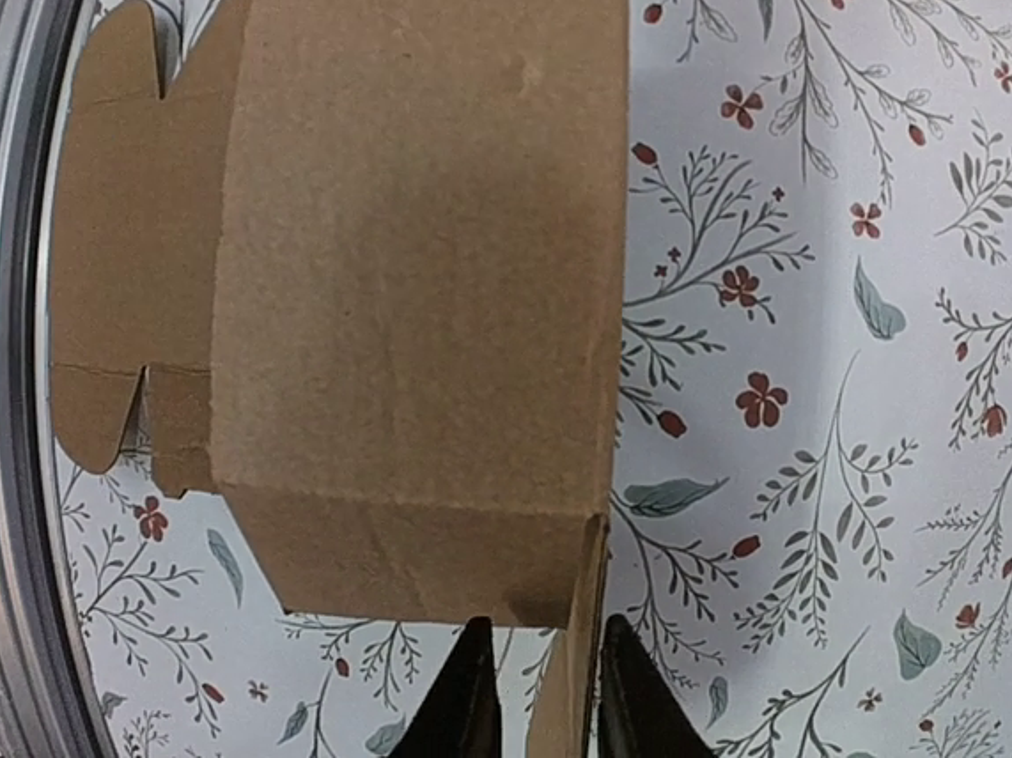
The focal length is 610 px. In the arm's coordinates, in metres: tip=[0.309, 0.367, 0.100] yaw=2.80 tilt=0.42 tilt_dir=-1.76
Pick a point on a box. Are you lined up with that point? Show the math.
Box: pixel (389, 394)
Where the gripper would land: (564, 494)
Error right in the image ~ -0.019 m
Error up in the image ~ 0.044 m
Image right, in the arm's axes = (cos(yaw), sin(yaw)) = (cos(2.80), sin(2.80)) = (-0.942, 0.335)
Image up, in the arm's axes = (-sin(yaw), cos(yaw)) = (-0.335, -0.942)
Move = error right * image right + error up * image up = -0.019 * (-0.942, 0.335) + 0.044 * (-0.335, -0.942) = (0.003, -0.048) m
New position = tip + move = (0.309, 0.367) + (0.003, -0.048) = (0.312, 0.319) m
Distance to move = sqrt(0.003**2 + (-0.048)**2) = 0.048 m
Lined up (within 0.02 m)? 0.048 >= 0.02, so no
